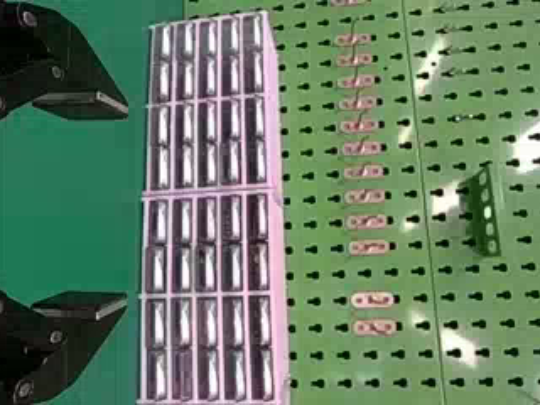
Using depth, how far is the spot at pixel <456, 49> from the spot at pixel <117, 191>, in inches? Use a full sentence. The actual distance between the spot at pixel <456, 49> and the spot at pixel <117, 191> is close to 28.0 in.
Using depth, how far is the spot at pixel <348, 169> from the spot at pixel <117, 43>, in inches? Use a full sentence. The actual distance between the spot at pixel <348, 169> and the spot at pixel <117, 43> is close to 18.2 in.
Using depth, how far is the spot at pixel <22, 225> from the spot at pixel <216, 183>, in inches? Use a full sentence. The actual distance between the spot at pixel <22, 225> and the spot at pixel <216, 183> is close to 11.3 in.
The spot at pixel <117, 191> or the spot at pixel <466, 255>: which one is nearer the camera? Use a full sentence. When the spot at pixel <117, 191> and the spot at pixel <466, 255> are compared by distance to the camera, the closer is the spot at pixel <117, 191>.
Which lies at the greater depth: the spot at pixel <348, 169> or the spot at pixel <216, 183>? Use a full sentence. Seen from the camera, of the spot at pixel <348, 169> and the spot at pixel <216, 183> the further one is the spot at pixel <348, 169>.
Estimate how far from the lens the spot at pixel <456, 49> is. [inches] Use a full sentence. The camera depth at the spot at pixel <456, 49> is 29.2 in.
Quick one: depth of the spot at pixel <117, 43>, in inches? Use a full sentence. The spot at pixel <117, 43> lies at roughly 23.0 in from the camera.
